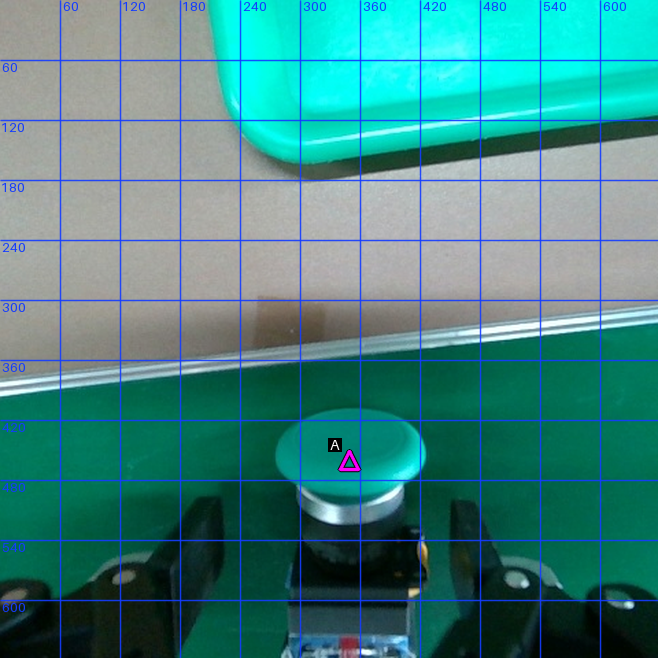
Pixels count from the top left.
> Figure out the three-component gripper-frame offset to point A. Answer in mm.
right: 4mm; up: 32mm; back: 29mm
